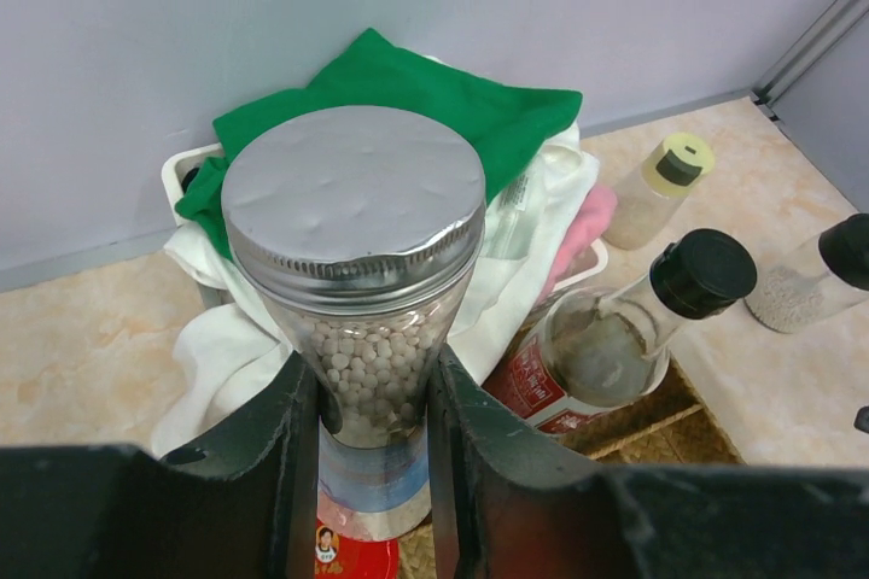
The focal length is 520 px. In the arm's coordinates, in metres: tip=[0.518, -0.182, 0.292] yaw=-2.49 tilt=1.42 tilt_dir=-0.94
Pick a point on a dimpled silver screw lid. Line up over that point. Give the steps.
Dimpled silver screw lid: at (354, 205)
Going straight down, the gripper lands at: (376, 357)
Offset right in the image ≈ -0.011 m
Offset up in the image ≈ 0.001 m
Image right, in the arm's axes = (cos(yaw), sin(yaw)) = (cos(-2.49), sin(-2.49)) = (-0.795, -0.606)
Image up, in the arm's axes = (-sin(yaw), cos(yaw)) = (0.606, -0.795)
Move = offset right × image right + offset up × image up = -0.011 × (-0.795, -0.606) + 0.001 × (0.606, -0.795) = (0.009, 0.006) m
New position = tip + move = (0.518, -0.182) + (0.009, 0.006) = (0.527, -0.176) m
Distance to move = √(0.009² + 0.006²) = 0.011 m
Lined up already (within 0.02 m)? 0.011 < 0.02, so yes
